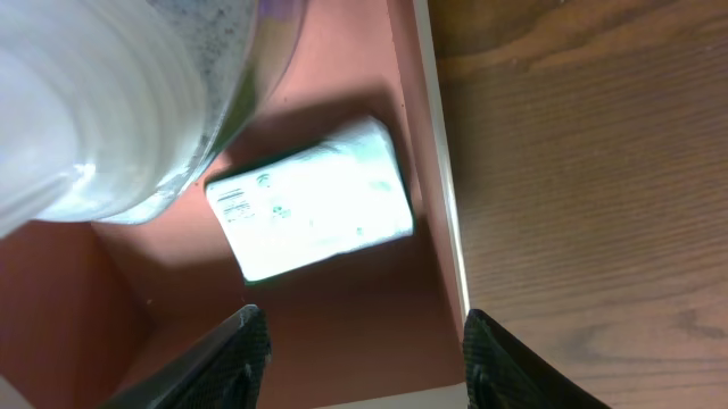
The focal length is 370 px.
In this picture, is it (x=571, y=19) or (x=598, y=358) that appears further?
(x=598, y=358)

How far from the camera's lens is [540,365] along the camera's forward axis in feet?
0.211

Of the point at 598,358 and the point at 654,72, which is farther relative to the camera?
the point at 598,358

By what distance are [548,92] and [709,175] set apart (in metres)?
0.109

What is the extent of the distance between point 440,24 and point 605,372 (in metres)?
0.278

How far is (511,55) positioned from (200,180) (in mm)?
168

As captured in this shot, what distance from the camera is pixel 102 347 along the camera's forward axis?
0.197 metres

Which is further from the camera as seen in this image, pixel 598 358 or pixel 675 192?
pixel 598 358

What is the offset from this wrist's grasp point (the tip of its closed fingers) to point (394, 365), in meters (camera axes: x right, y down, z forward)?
(0.016, 0.043, 0.082)

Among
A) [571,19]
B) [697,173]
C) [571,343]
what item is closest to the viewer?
[571,19]

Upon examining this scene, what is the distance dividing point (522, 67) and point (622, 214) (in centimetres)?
11.0

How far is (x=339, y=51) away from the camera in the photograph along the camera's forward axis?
16.9 cm

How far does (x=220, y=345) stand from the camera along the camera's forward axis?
0.229 ft

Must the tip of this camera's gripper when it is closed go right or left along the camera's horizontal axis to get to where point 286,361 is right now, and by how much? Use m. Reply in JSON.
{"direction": "left", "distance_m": 0.039}

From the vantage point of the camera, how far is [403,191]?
18.4 centimetres

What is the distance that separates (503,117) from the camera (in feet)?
0.610

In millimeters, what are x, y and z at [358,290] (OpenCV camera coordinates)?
(-1, 54, 230)

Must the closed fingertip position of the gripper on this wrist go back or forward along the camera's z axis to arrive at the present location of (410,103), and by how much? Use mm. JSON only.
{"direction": "forward", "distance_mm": 62}

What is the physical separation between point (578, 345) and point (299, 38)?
27.2cm

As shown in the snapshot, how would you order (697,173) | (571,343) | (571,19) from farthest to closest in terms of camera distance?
1. (571,343)
2. (697,173)
3. (571,19)

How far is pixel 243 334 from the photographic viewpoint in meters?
0.080

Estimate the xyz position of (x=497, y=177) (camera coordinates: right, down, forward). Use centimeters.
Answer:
(7.5, -1.4, 20.1)

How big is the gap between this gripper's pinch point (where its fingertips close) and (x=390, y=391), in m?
0.087

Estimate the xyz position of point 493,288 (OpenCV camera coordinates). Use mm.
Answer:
(85, 55, 236)

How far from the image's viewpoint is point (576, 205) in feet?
0.685

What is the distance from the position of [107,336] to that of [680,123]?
0.325 metres

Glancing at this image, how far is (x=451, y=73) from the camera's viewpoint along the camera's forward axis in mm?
176
